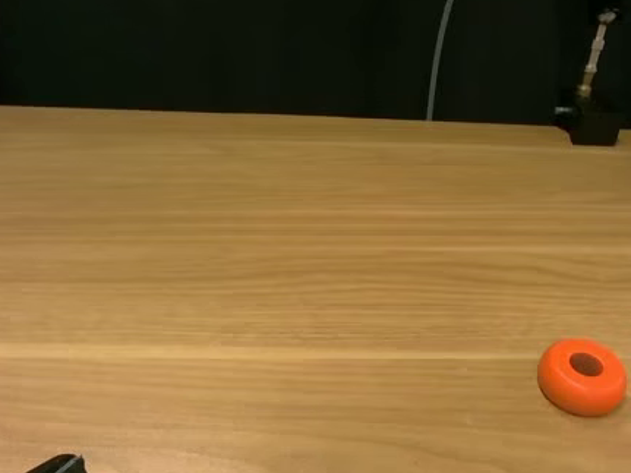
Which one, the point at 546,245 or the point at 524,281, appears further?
the point at 546,245

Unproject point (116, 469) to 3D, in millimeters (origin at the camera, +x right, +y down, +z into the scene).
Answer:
(-86, 101, 246)

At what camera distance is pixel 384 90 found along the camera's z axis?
2.243 ft

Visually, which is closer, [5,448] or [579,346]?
[5,448]

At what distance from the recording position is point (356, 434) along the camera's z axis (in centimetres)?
26.2

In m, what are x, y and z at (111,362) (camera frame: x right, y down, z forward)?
(-0.106, 0.066, 0.301)

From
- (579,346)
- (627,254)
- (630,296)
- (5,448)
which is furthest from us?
(627,254)

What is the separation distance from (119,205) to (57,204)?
0.045m

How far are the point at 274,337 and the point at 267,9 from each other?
0.439m

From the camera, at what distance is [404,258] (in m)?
0.388

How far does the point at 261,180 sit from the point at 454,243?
0.169 metres

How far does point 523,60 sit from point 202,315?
50.7cm

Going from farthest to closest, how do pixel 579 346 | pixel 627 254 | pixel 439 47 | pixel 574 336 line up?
pixel 439 47 → pixel 627 254 → pixel 574 336 → pixel 579 346

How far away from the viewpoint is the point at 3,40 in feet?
2.146

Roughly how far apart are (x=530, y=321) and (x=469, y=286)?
46 millimetres

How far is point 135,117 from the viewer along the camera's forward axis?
0.586 m

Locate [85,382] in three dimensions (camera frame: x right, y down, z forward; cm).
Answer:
(-11.5, 7.3, 28.9)

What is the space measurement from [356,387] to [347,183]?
0.224 m

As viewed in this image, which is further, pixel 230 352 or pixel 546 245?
pixel 546 245

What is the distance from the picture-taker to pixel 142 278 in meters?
0.363

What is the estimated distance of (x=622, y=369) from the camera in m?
0.271

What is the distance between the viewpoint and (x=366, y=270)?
14.78 inches

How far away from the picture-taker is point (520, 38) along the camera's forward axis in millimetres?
645
